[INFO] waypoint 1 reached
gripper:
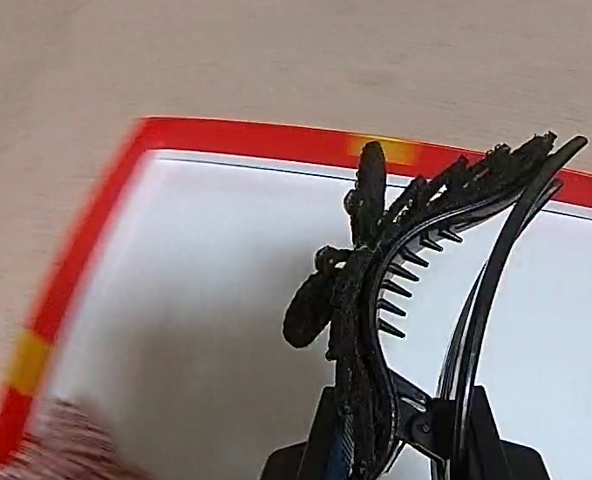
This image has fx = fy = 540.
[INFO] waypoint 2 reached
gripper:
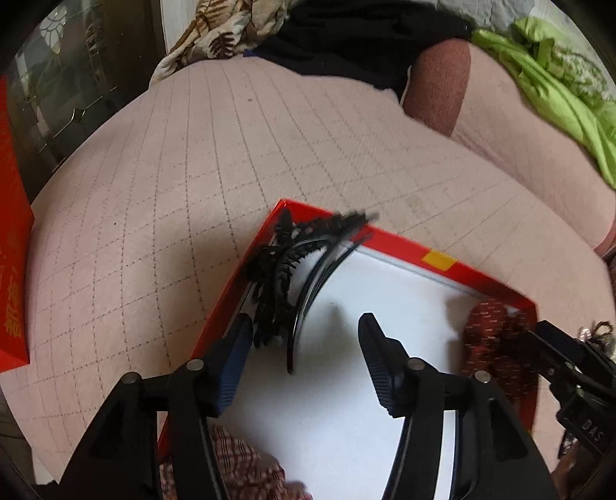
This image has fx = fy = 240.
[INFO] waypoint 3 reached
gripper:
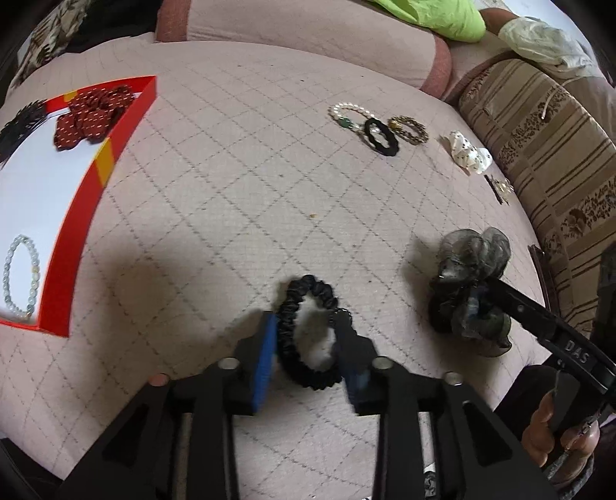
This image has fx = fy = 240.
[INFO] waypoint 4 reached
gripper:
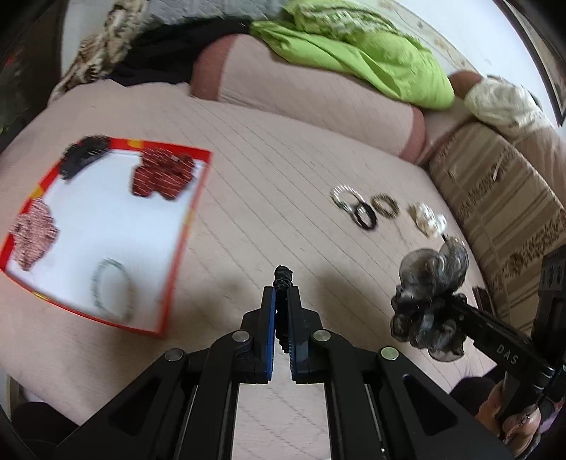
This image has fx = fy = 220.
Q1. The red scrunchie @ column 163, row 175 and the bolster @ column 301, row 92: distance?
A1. 47.5 centimetres

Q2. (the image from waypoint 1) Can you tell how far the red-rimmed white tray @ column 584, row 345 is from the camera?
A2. 20.2 centimetres

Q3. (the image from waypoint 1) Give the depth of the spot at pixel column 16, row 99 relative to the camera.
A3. 34.7 centimetres

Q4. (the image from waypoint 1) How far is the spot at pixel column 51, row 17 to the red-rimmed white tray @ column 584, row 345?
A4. 46.4 centimetres

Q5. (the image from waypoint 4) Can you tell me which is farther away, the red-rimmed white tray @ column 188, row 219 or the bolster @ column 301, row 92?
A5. the bolster

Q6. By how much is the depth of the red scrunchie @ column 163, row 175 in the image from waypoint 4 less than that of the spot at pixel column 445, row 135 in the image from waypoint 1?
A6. 5.2 centimetres

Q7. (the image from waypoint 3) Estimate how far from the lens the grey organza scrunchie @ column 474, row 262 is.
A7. 13.9 centimetres

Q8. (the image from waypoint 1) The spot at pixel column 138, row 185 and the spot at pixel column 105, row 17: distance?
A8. 20.8 centimetres

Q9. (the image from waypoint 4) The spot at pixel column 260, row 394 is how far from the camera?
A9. 15.9 centimetres

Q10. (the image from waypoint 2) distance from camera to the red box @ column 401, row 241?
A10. 15.9 centimetres

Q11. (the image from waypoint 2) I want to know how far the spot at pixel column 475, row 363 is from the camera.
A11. 11.8 centimetres

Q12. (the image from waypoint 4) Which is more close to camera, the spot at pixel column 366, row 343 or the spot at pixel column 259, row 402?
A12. the spot at pixel column 259, row 402

